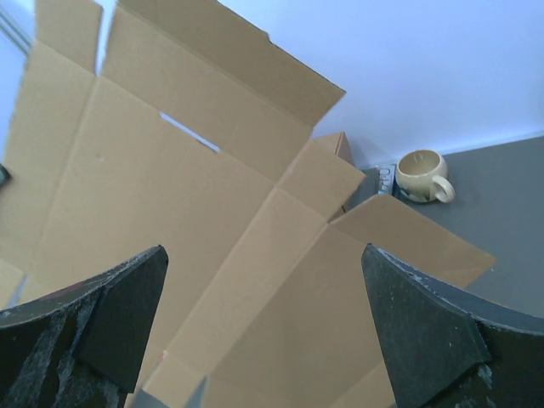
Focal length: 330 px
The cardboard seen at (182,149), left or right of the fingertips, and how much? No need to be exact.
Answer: left by 8 cm
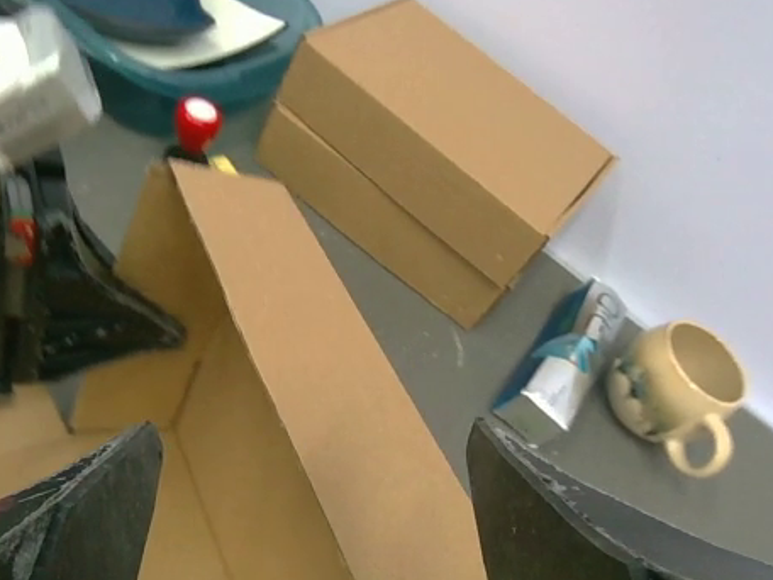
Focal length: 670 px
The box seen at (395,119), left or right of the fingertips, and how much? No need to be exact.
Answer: right by 6 cm
